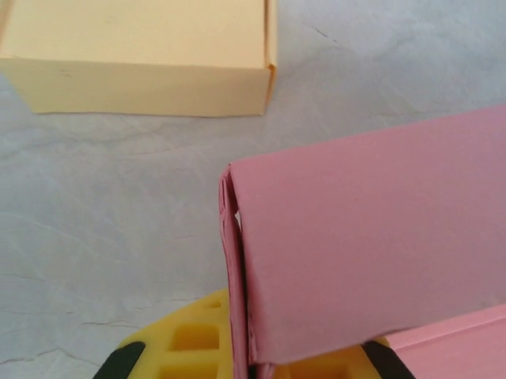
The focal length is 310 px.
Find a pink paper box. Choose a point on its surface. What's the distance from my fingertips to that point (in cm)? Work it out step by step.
Where the fingertips would meet: at (251, 307), depth ≈ 9.3 cm
Pink paper box: at (369, 236), depth ≈ 5.8 cm
Ahead = object depth − fingertip depth = 5.8 − 9.3 = -3.5 cm
Right of the fingertips ≈ 2.2 cm
Down from the fingertips ≈ -2.7 cm
Total distance = √(ahead² + right² + down²) = √((-3.5)² + 2.2² + (-2.7)²) = 4.9 cm
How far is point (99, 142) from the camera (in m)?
0.19
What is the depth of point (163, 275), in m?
0.17
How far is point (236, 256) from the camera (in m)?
0.06
